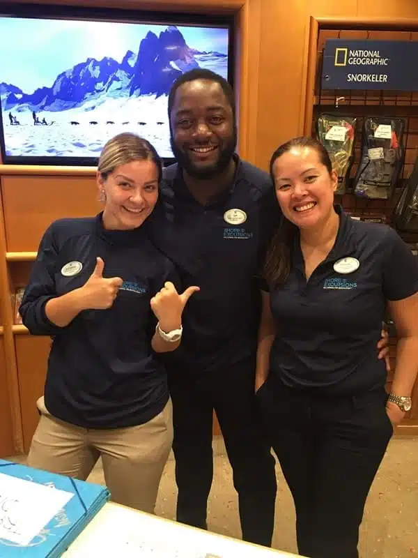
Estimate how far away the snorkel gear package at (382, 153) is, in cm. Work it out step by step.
Edges: (387, 117), (374, 199)
Real size ~ 38.2 cm
Size in the image = sqrt((387 - 374)**2 + (199 - 117)**2) = 83 px
Focal length ~ 500 px
Depth = focal length * real size / size in the image = 500 * 38.2 / 83 = 230.1 cm
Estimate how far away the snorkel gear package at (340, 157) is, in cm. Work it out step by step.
Edges: (345, 116), (337, 193)
Real size ~ 36.1 cm
Size in the image = sqrt((345 - 337)**2 + (193 - 116)**2) = 77 px
Depth = focal length * real size / size in the image = 500 * 36.1 / 77 = 234.4 cm
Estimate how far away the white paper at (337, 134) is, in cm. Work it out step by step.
Edges: (325, 133), (346, 133)
Real size ~ 9.6 cm
Size in the image = 346 - 325 = 21 px
Depth = focal length * real size / size in the image = 500 * 9.6 / 21 = 228.6 cm
